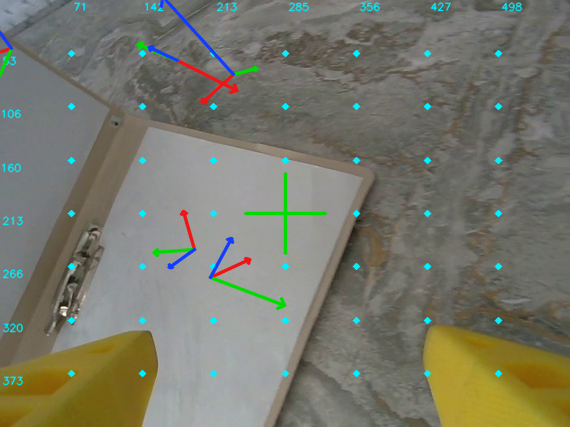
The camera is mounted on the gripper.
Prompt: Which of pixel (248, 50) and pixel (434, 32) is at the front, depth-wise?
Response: pixel (434, 32)

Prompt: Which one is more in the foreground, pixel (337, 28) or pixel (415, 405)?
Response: pixel (415, 405)

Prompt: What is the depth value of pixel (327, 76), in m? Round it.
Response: ~0.23 m

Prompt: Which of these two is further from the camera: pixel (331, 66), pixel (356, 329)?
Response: pixel (331, 66)

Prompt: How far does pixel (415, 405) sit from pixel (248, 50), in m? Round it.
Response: ~0.26 m

